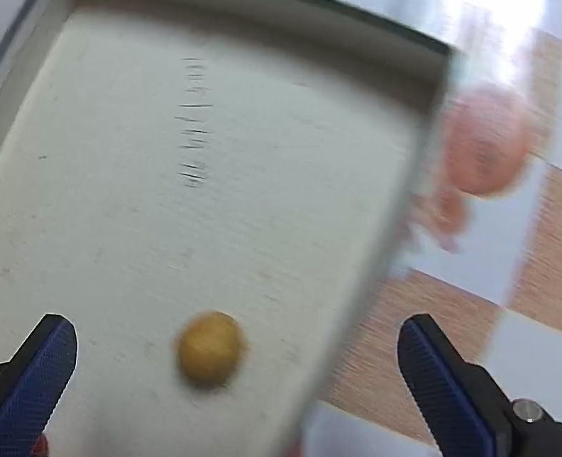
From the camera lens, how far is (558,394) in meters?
0.157

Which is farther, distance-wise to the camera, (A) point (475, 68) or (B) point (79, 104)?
(B) point (79, 104)

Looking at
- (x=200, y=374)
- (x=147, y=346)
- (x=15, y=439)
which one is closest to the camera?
(x=15, y=439)

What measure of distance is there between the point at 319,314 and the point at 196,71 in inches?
4.87

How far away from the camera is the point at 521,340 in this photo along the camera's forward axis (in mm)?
164

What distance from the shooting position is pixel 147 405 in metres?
0.182

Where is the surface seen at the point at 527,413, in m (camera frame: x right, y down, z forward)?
(0.051, 0.038, 0.073)

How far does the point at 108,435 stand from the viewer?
184mm

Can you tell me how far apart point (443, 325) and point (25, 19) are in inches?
9.92

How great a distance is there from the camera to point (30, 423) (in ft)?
0.249

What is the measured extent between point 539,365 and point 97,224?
0.697 feet

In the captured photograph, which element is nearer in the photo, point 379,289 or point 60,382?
point 60,382

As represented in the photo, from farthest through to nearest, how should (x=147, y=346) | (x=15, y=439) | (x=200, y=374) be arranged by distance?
(x=147, y=346) > (x=200, y=374) > (x=15, y=439)

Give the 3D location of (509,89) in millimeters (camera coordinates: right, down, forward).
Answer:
(107, -62, 175)

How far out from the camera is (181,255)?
186mm

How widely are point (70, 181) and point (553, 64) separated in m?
0.246

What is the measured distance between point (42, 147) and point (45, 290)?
0.249 feet

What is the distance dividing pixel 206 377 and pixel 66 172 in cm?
12.4

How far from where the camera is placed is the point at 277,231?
181mm

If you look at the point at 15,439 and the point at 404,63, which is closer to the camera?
the point at 15,439

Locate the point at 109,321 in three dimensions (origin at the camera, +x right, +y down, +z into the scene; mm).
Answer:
(-78, 44, 188)

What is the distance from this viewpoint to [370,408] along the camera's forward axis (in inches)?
6.78

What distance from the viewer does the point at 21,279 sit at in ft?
0.650
